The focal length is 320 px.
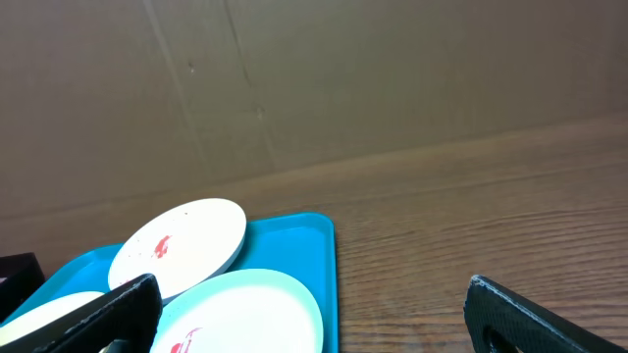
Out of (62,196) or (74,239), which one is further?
(62,196)

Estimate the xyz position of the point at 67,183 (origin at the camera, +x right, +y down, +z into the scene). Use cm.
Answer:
(-54.6, 1.9, 70.6)

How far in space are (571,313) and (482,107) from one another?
15.34 inches

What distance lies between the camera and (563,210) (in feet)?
1.170

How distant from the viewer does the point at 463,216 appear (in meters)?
0.389

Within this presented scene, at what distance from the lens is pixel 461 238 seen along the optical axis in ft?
1.172

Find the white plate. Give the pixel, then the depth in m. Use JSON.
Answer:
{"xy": [182, 243], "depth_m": 0.458}

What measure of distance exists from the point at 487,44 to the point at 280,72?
0.345 metres

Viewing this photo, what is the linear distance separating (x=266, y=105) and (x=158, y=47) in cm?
21.4

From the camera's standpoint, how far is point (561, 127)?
53.0cm

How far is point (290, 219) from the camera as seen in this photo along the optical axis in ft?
1.459

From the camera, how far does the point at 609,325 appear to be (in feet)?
0.786

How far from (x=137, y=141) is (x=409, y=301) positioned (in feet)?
1.953

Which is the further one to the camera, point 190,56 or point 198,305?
point 190,56

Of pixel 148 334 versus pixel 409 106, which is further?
pixel 409 106

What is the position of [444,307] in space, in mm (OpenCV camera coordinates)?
(121, 119, 285)

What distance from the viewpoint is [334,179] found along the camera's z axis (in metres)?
0.551

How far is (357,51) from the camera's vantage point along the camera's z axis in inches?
21.04
